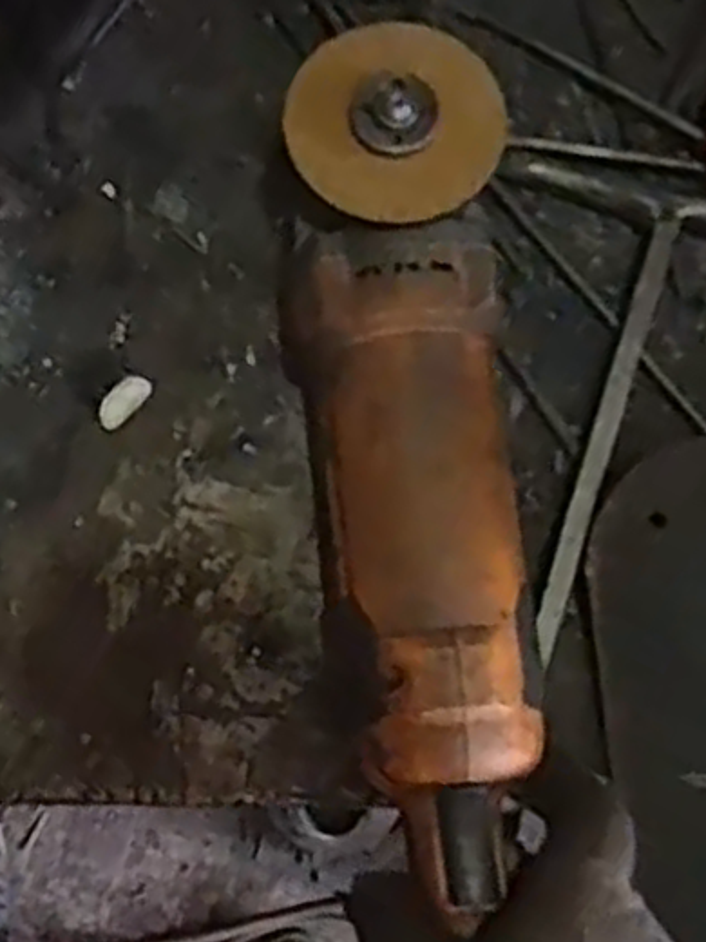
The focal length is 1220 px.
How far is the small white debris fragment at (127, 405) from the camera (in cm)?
47.1
